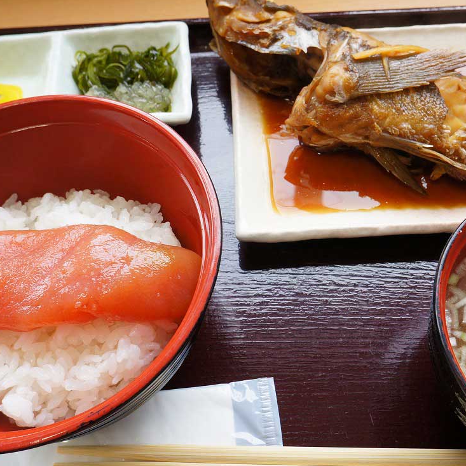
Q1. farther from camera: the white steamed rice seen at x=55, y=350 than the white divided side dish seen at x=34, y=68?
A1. No

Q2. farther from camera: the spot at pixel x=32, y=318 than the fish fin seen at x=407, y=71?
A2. No

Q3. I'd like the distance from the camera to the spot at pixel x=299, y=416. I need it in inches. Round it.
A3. Roughly 9 in

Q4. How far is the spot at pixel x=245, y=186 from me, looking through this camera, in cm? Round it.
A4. Roughly 26 cm

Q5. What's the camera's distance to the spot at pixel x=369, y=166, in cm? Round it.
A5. Roughly 28 cm

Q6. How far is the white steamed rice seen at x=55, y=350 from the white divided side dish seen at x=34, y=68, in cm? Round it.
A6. Roughly 18 cm

